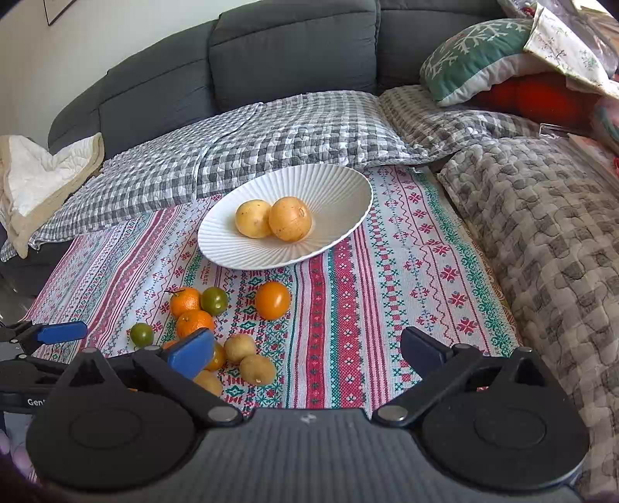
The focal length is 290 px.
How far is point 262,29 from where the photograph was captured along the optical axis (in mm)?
707

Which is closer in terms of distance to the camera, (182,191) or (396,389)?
(396,389)

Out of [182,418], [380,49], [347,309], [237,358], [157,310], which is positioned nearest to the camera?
[182,418]

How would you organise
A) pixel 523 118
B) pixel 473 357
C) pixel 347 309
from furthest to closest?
1. pixel 523 118
2. pixel 347 309
3. pixel 473 357

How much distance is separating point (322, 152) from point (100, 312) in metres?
0.410

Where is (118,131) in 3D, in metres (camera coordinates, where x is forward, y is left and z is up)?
(0.924, 0.788, 0.550)

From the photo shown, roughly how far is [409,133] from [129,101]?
1097 millimetres

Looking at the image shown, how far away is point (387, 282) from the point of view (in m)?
0.260

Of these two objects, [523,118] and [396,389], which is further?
[523,118]

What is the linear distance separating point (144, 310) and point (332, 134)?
386mm

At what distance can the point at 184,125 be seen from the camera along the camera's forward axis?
35.19 inches

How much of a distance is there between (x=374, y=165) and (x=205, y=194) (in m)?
0.292

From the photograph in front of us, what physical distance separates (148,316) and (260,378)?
18.6 cm

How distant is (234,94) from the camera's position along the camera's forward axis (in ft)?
2.744

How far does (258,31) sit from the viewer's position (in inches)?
28.12

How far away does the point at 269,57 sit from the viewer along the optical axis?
0.741 meters

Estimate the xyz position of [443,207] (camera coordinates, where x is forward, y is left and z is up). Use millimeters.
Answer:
(322, -167, 67)

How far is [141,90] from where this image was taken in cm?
86.3

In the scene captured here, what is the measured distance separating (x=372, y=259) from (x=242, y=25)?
3.189ft

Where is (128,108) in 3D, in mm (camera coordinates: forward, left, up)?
(888, 735, 635)

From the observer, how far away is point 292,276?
291 millimetres

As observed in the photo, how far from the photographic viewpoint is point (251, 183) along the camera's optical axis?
0.405 metres

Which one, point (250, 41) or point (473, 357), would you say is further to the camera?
point (250, 41)
